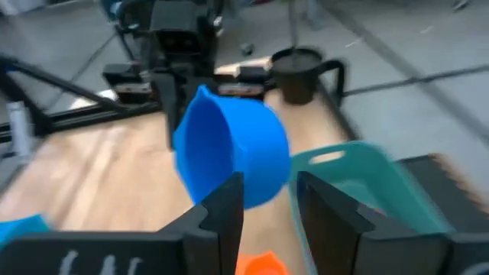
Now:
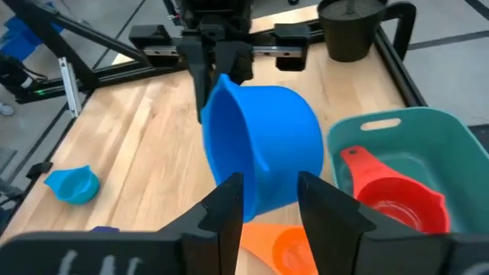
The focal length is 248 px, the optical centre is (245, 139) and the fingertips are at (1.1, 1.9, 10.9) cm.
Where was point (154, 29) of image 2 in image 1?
[127, 67]
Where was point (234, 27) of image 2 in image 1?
[201, 67]
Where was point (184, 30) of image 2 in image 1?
[155, 70]
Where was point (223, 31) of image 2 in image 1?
[193, 69]
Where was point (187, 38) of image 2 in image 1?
[159, 75]
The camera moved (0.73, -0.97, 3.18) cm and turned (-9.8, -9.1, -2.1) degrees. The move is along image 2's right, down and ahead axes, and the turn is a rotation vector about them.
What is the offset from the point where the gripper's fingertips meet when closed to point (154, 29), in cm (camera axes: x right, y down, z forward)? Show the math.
Match in image 1: (127, 67)
Lens distortion: small
Corrected for the turn = (127, 67) rotated by (9.8, 9.1, 2.1) degrees = (170, 20)
Parallax in x = 170 - 154 = 16 px
Pixels from centre = 170 - 245 = -75 px
Depth = (focal length * move right - pixels from centre * move ahead) / parallax = (248 * 0.73 - (-75) * 3.18) / 16 = (181.04 - (-238.5)) / 16 = 419.54 / 16 = 26.2 cm
Right of the camera ≈ -9.7 cm
Down from the camera ≈ -11.8 cm
From the fingertips = (right, down, depth) - fingertips = (-9.7, -11.8, 26.2) - (1.1, 1.9, 10.9) = (-10.8, -13.7, 15.3) cm
If I closed now, would that point be between the fingertips? no
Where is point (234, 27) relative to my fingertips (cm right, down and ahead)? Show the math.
Match in image 1: (201, 67)
Lens distortion: small
Corrected for the turn = (201, 67) rotated by (9.8, 9.1, 2.1) degrees = (243, 19)
Parallax in x = 243 - 234 = 9 px, too small to triangulate
Depth by eye ≈ 24.3 cm
Right of the camera = (x - centre x) * depth / focal length = (234 - 245) * 24.3 / 248 = -1.1 cm
Down from the camera = (y - centre y) * depth / focal length = (27 - 139) * 24.3 / 248 = -11.0 cm
From the fingertips = (right, down, depth) - fingertips = (-1.1, -11.0, 24.3) - (1.1, 1.9, 10.9) = (-2.2, -12.9, 13.4) cm
If I closed now, would that point be between the fingertips? no
